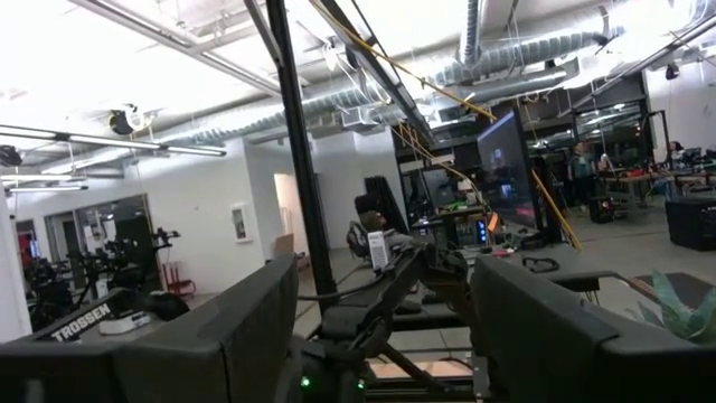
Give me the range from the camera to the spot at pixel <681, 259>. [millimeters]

Depth: 3777 millimeters.

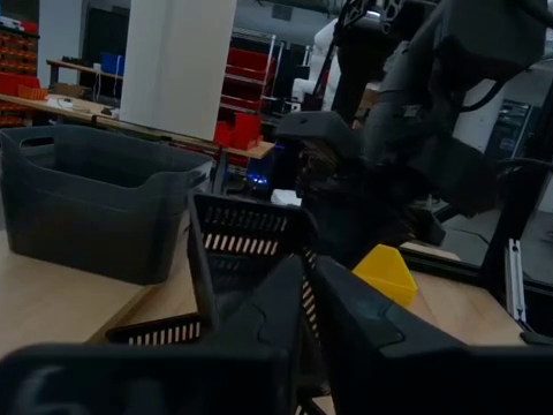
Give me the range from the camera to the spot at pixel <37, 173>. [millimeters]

Depth: 368 millimeters.

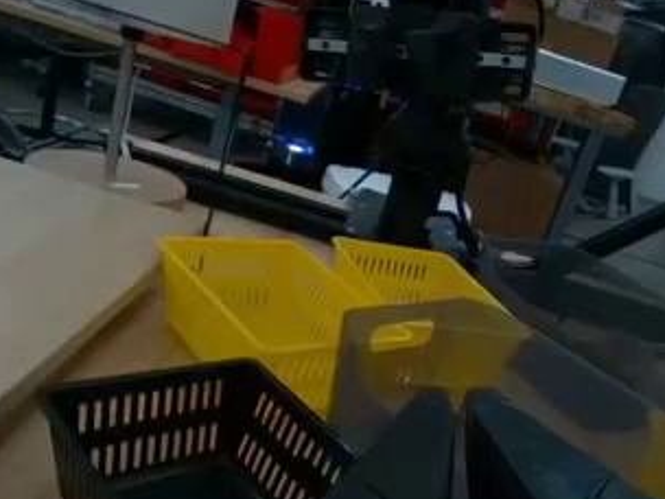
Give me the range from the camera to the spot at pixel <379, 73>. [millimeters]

Depth: 556 millimeters.

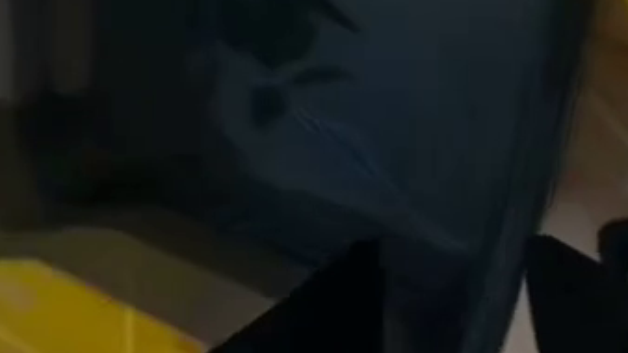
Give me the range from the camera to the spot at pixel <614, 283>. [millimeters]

Depth: 79 millimeters.

